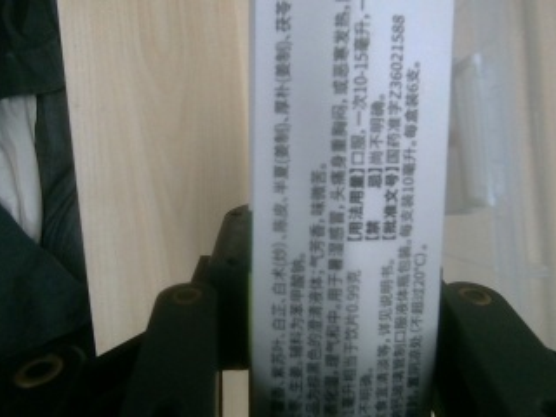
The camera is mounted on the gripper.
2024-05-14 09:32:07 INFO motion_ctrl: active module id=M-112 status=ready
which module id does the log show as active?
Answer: The active module id is M-112.
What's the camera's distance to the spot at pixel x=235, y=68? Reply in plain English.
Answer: Approximately 24.3 centimeters.
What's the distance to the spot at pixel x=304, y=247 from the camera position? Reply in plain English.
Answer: Estimated at 6.4 centimeters.
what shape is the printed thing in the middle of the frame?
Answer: Long rectangular box
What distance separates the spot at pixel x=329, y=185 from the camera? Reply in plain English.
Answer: About 6.2 centimeters.
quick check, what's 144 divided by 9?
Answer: 144 divided by 9 is 16.
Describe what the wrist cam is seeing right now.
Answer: A white box covered in Chinese text is up close between black gripper parts, with the print running sideways. Behind it is a pale wood-grain surface, with dark fabric on the left and a clear plastic item on the right.
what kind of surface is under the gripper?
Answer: Light wood-grain tabletop
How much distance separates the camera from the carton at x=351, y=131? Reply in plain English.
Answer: It's 6.1 centimeters away.
